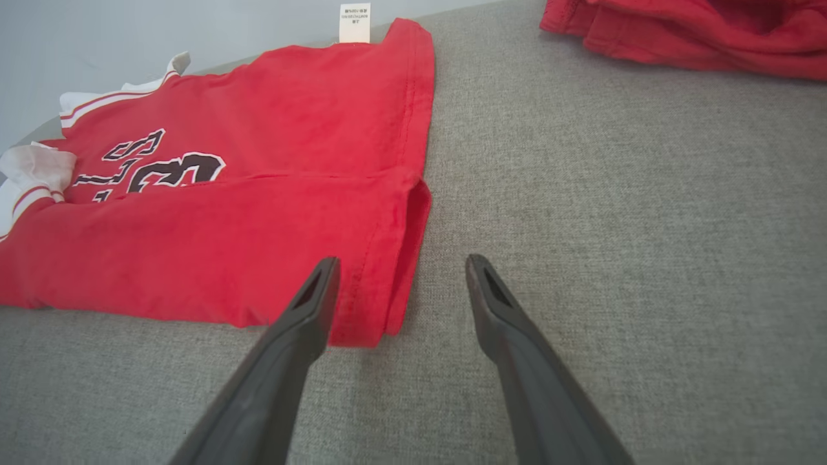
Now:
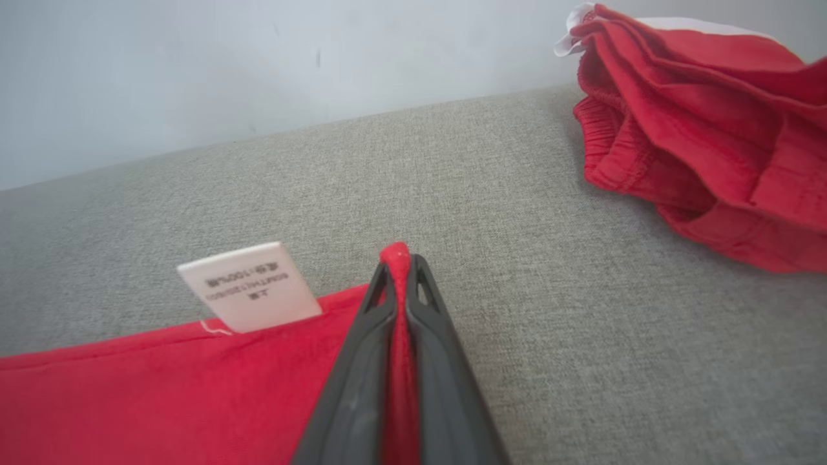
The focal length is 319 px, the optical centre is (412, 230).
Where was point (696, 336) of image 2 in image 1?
[578, 99]
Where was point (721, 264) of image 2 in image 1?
[617, 67]
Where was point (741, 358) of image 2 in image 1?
[602, 107]
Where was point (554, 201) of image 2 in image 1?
[517, 44]
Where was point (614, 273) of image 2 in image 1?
[539, 75]
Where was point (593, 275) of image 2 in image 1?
[526, 77]
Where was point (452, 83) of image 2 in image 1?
out of view
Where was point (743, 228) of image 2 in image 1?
[615, 29]
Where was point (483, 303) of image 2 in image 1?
[454, 93]
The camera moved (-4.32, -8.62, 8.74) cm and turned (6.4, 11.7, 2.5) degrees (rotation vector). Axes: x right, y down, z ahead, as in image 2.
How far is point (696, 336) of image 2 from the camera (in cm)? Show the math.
Match in image 1: (578, 99)
Lens distortion: too large to triangulate
Depth by eye ~ 9.9 cm
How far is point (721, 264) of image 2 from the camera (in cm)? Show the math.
Match in image 1: (617, 67)
Lens distortion: too large to triangulate
Depth by eye ~ 11.4 cm
